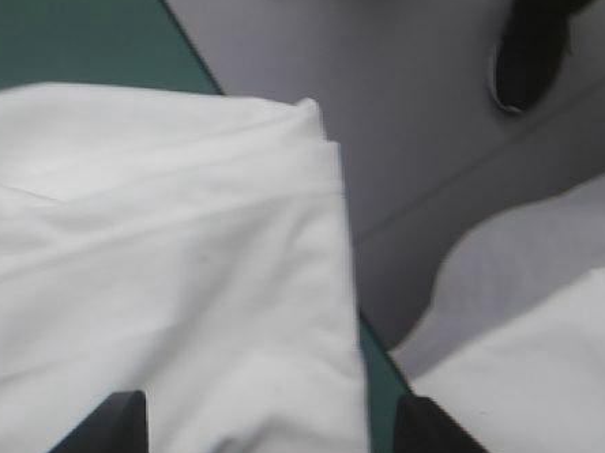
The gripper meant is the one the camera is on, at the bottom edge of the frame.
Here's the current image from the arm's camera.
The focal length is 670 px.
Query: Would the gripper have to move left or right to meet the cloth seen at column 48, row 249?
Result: left
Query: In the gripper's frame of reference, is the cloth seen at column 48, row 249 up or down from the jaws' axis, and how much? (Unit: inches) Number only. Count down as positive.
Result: 1
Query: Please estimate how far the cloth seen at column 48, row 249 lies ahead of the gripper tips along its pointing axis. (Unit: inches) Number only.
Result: 7
